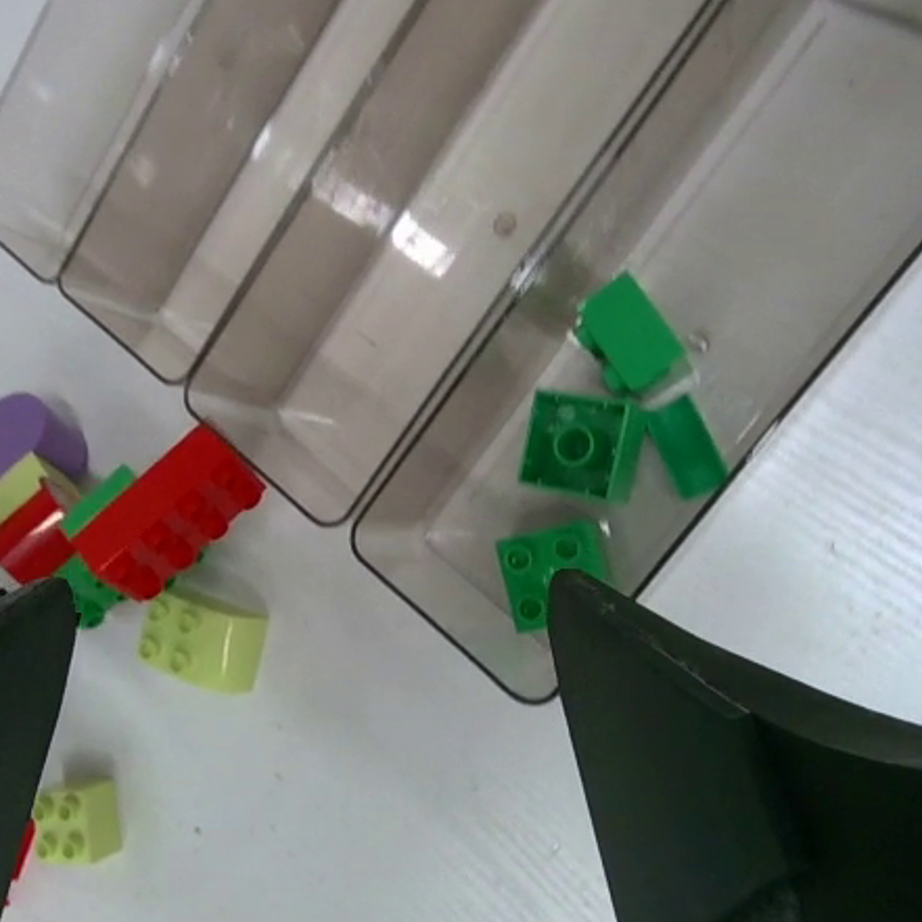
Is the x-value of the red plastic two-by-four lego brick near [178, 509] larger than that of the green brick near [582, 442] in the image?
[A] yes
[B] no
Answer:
B
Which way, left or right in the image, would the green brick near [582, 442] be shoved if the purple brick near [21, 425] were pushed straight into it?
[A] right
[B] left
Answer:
A
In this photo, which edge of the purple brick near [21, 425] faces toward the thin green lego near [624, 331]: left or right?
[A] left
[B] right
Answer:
B
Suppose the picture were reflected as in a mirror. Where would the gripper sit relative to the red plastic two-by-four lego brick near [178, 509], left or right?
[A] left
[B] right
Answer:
A
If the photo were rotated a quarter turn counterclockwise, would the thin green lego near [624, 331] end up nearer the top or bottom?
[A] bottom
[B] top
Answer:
B
